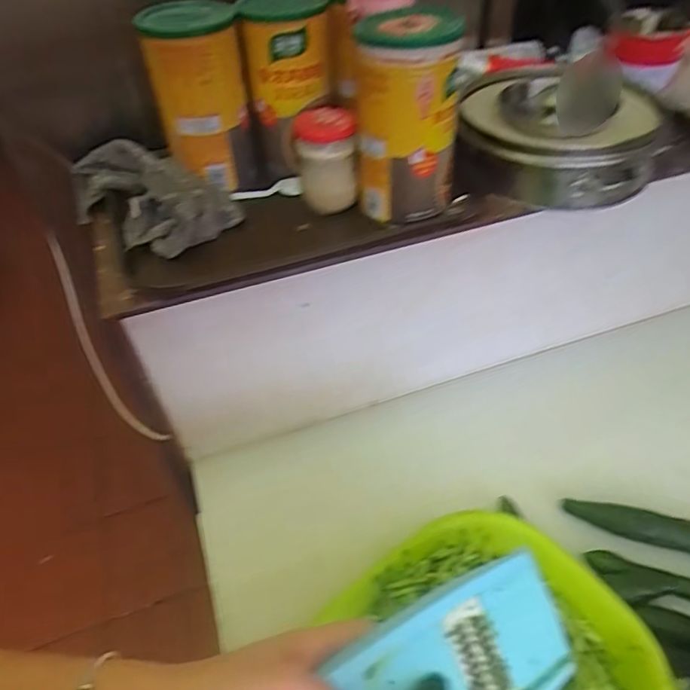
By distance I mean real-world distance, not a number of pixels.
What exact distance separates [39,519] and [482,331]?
55.66 inches

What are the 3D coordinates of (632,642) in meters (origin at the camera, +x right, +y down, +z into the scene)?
(0.261, 0.270, 0.490)

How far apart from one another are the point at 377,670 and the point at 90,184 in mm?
602

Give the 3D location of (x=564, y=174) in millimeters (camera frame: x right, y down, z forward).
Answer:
(232, -180, 571)

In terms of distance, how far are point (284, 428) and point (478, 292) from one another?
1.104 ft

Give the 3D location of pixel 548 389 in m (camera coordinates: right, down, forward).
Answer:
(0.332, 0.073, 0.885)

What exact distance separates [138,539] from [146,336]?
120.6 cm

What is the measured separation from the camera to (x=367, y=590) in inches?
21.39

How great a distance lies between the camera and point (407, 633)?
15.52 inches

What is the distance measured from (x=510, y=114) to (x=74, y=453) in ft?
4.84

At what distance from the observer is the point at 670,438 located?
0.87 meters

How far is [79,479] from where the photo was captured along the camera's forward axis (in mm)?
1569

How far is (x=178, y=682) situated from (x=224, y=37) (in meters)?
0.55

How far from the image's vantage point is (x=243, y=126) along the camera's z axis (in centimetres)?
61.3

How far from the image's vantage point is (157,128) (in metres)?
0.77

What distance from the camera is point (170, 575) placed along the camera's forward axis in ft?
5.17

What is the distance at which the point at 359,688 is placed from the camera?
0.37m

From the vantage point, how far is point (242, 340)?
64.6cm

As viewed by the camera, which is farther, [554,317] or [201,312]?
[554,317]

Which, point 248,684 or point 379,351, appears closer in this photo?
point 248,684

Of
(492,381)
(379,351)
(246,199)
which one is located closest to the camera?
(246,199)

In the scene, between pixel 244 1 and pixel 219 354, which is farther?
pixel 219 354

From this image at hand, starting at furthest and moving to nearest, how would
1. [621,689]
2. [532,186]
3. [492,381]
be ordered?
[492,381]
[532,186]
[621,689]
